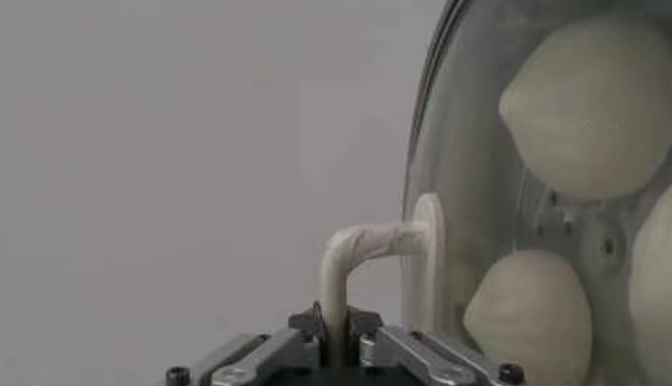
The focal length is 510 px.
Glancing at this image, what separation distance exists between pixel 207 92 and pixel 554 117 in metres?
0.343

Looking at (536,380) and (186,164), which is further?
(186,164)

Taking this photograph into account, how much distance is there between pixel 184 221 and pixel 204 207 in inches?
0.87

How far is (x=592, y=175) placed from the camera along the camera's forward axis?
0.687 feet

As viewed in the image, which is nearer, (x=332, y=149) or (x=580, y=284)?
(x=580, y=284)

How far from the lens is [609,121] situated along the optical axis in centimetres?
19.8

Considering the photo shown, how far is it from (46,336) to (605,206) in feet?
1.467

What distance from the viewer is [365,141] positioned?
488 mm

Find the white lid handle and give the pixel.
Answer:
(368, 241)

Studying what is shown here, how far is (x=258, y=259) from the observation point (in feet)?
1.524

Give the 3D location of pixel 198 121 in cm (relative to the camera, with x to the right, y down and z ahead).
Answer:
(-12.9, -6.7, 46.7)

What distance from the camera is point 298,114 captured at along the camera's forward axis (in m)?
0.482

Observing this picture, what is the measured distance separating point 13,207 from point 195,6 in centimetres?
25.2

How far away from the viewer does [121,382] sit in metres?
0.440

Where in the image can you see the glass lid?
(548,225)

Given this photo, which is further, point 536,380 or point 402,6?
point 402,6

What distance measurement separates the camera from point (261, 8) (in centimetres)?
48.7

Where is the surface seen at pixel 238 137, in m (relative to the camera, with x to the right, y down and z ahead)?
(-0.092, -0.052, 0.471)

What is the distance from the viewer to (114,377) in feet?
1.440
